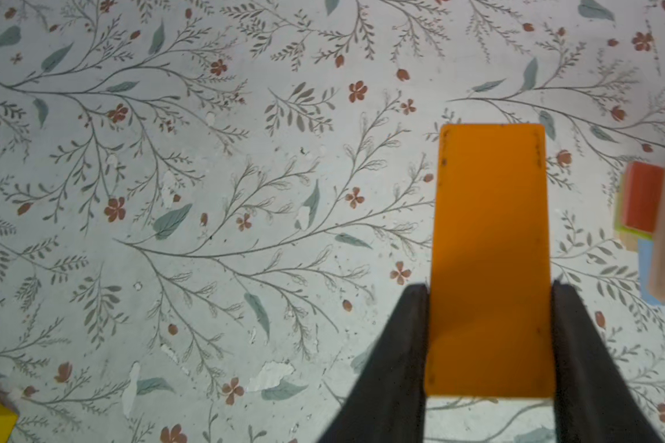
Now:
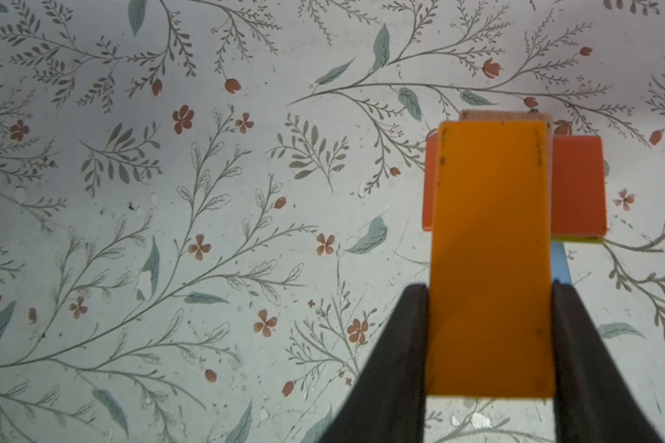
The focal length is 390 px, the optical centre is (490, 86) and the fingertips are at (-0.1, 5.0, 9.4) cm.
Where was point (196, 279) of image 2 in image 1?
[347, 223]
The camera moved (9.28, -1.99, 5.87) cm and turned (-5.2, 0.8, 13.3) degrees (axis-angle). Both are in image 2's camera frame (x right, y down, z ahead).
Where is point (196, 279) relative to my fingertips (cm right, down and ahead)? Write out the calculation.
Same point in image 1: (347, 223)
Lens distortion: small
Corrected for the turn = (347, 223) rotated by (5.2, -0.8, -13.3) degrees = (376, 214)
Parallax in x = 376 - 196 = 180 px
Pixels from centre = 376 - 490 = -114 px
Depth = (focal length * move right - pixels from centre * move ahead) / parallax = (390 * 9.28 - (-114) * 5.87) / 180 = (3619.2 - (-669.18)) / 180 = 4288.38 / 180 = 23.8 cm
Right of the camera ≈ -18.0 cm
Down from the camera ≈ 11.1 cm
From the fingertips = (right, down, depth) - fingertips = (-18.0, 11.1, 23.8) - (-0.1, 5.0, 9.4) = (-17.9, 6.1, 14.4) cm
If I closed now, would that point be between the fingertips? no
